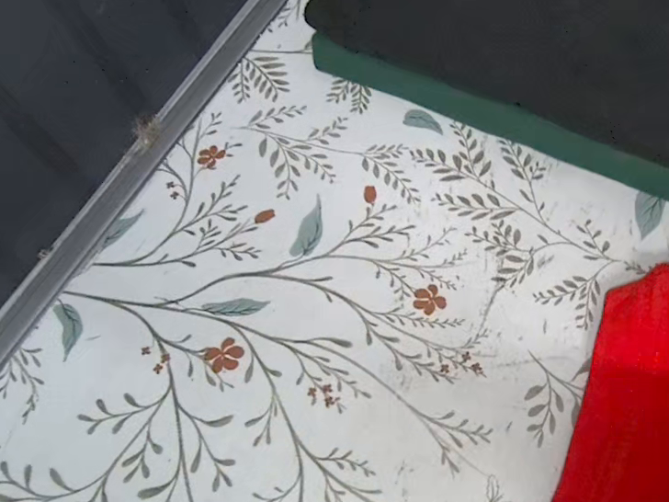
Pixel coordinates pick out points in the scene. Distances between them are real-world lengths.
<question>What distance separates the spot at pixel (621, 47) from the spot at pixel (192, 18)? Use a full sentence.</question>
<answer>The spot at pixel (621, 47) and the spot at pixel (192, 18) are 0.286 m apart.</answer>
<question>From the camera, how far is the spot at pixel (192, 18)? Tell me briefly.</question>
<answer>The depth of the spot at pixel (192, 18) is 0.465 m.</answer>
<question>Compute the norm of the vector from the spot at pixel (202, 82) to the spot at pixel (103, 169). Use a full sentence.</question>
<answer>In the real scene, the spot at pixel (202, 82) and the spot at pixel (103, 169) are separated by 0.076 m, point to point.</answer>
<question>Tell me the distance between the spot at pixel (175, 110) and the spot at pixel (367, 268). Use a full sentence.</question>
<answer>Going straight from the spot at pixel (175, 110) to the spot at pixel (367, 268) covers 0.209 m.</answer>
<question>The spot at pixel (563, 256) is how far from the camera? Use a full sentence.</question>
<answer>The distance from the camera to the spot at pixel (563, 256) is 0.271 m.</answer>
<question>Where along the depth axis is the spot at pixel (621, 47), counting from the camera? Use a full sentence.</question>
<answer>From where the picture was taken, the spot at pixel (621, 47) is about 0.265 m away.</answer>
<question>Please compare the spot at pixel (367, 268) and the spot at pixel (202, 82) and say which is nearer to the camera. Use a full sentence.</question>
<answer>Of the spot at pixel (367, 268) and the spot at pixel (202, 82), the shallower in depth is the spot at pixel (367, 268).</answer>
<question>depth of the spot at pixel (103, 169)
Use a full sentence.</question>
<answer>The estimated depth of the spot at pixel (103, 169) from the camera is 0.442 m.</answer>
